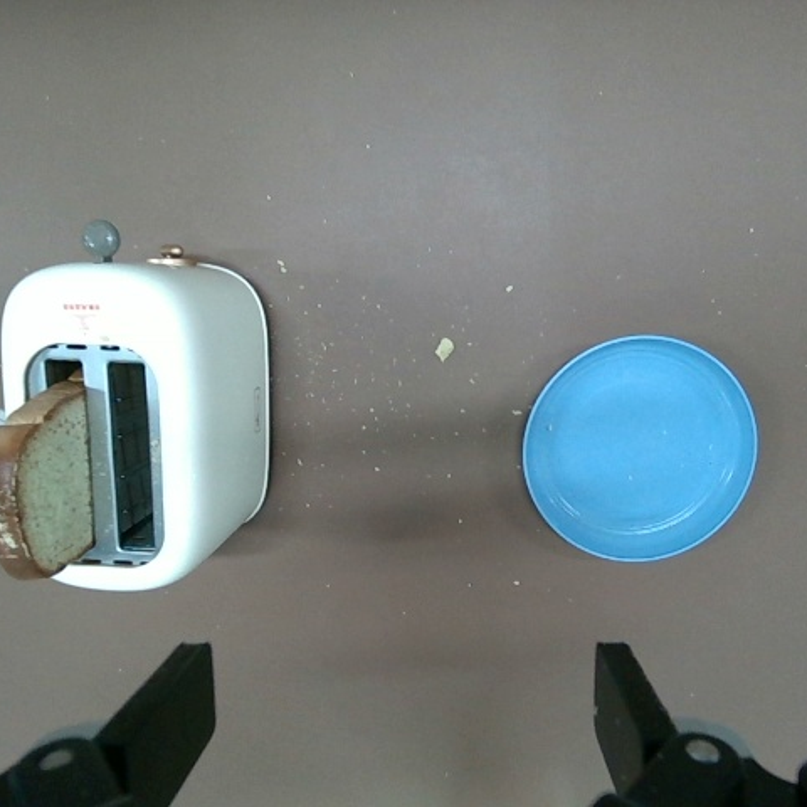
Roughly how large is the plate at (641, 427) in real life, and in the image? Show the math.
True span: about 20.0 cm
Edge pixels: (557, 532), (723, 365)
Span in the image = sqrt((723 - 557)^2 + (532 - 365)^2) = 235 px
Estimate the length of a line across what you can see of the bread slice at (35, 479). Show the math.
True span: about 10.6 cm
Edge pixels: (31, 399), (41, 577)
Span in the image = sqrt((41 - 31)^2 + (577 - 399)^2) = 178 px
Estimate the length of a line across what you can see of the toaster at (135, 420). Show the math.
True span: about 21.8 cm
Edge pixels: (133, 262), (139, 588)
Span in the image = sqrt((139 - 133)^2 + (588 - 262)^2) = 326 px
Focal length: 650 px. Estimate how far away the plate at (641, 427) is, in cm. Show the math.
Depth = focal length * true span / span in the image = 650 * 20.0 / 235 = 55.3 cm
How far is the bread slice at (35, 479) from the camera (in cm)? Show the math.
Depth = focal length * true span / span in the image = 650 * 10.6 / 178 = 38.7 cm
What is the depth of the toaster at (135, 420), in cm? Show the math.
Depth = focal length * true span / span in the image = 650 * 21.8 / 326 = 43.5 cm
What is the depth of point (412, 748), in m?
0.645
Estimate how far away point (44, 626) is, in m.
0.633
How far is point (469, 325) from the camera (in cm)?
56.3
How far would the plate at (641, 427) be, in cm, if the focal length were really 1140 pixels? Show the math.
Depth = focal length * true span / span in the image = 1140 * 20.0 / 235 = 97.0 cm
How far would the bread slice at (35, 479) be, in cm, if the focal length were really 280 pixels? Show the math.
Depth = focal length * true span / span in the image = 280 * 10.6 / 178 = 16.7 cm
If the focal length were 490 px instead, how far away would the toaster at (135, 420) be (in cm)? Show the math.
Depth = focal length * true span / span in the image = 490 * 21.8 / 326 = 32.8 cm
